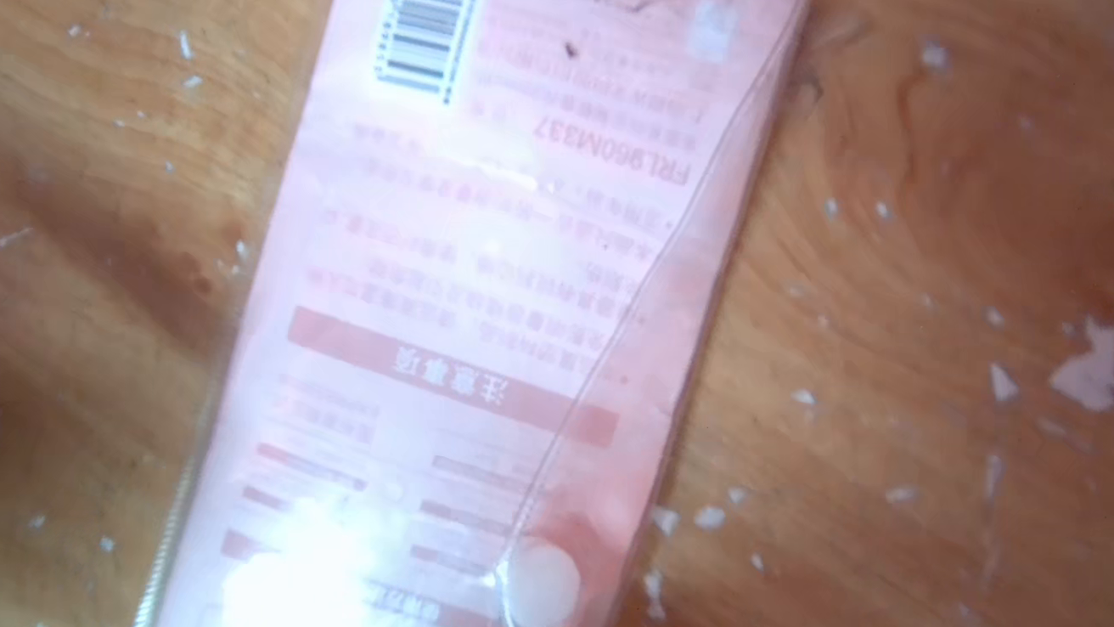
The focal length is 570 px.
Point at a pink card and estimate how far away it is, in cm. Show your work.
Pixel: (522, 162)
Edges: (230, 368), (650, 497)
Span in the image = √((650 - 230)² + (497 - 368)²) = 439 px
Physical span ≈ 8.3 cm
Distance = focal length × physical span / span in the image = 570 × 8.3 / 439 = 10.8 cm
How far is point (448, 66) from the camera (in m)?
0.10
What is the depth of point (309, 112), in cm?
10.9
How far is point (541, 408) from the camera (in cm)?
10.4
